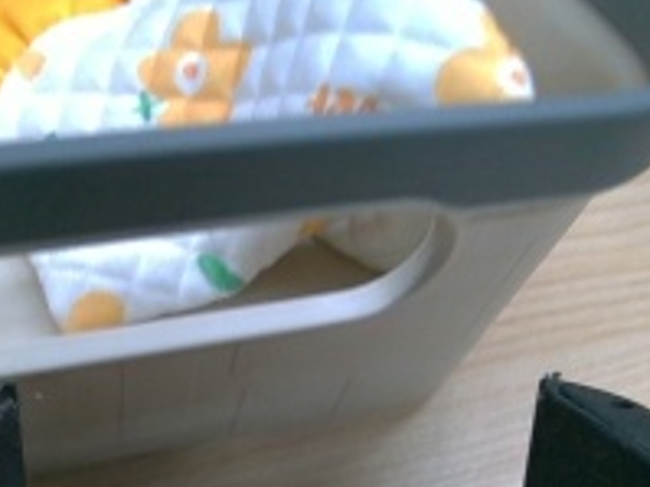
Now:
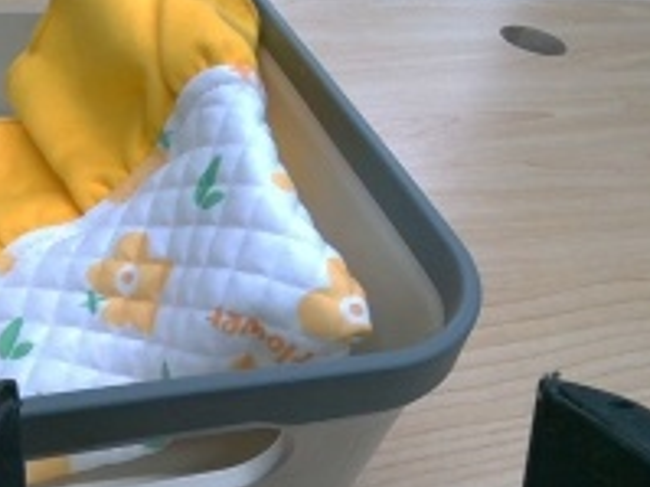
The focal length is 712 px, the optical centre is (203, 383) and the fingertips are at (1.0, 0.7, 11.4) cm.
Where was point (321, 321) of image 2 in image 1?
[469, 96]
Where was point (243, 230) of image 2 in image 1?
out of view
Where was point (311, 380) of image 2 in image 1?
[493, 129]
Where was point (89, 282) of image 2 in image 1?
[142, 81]
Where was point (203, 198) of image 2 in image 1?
out of view
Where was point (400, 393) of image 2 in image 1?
[610, 164]
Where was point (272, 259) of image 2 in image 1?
[401, 10]
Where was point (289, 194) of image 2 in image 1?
out of view
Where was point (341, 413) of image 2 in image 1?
[525, 192]
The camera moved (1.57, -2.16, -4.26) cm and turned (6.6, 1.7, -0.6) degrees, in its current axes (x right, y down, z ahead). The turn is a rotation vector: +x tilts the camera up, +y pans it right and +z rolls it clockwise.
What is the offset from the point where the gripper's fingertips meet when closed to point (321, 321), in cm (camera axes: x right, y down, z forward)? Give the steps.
Same point in image 1: (469, 96)
Lens distortion: small
Corrected for the turn = (469, 96) rotated by (-6.6, -1.7, 0.6) degrees = (438, 192)
Disparity in y = 192 − 321 = -129 px
Pixels from centre = 192 − 383 = -191 px
Depth = (focal length × move down − pixels from centre × move ahead) ÷ disparity = (712 × (-2.16) − (-191) × (-4.26)) ÷ (-129) = (-1537.92 − 813.66) ÷ (-129) = -2351.58 ÷ (-129) = 18.2 cm
Right of the camera = (x − centre x) × depth ÷ focal length = (321 − 203) × 18.2 ÷ 712 = 3.0 cm
Down from the camera = (y − centre y) × depth ÷ focal length = (321 − 383) × 18.2 ÷ 712 = -1.6 cm
From the fingertips = (right, down, depth) − fingertips = (3.0, -1.6, 18.2) − (1.0, 0.7, 11.4) = (2.0, -2.3, 6.8) cm
Would the fingertips close on that exact spot? no
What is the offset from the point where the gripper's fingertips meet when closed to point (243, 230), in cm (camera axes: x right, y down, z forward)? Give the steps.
Same point in image 1: out of view, so can't triangulate
Depth by eye ≈ 18.6 cm
Right of the camera = (x − centre x) × depth ÷ focal length = (243 − 203) × 18.6 ÷ 712 = 1.0 cm
Down from the camera = (y − centre y) × depth ÷ focal length = (230 − 383) × 18.6 ÷ 712 = -4.0 cm
From the fingertips = (right, down, depth) − fingertips = (1.0, -4.0, 18.6) − (1.0, 0.7, 11.4) = (0.0, -4.7, 7.2) cm
Would the fingertips close on that exact spot? no
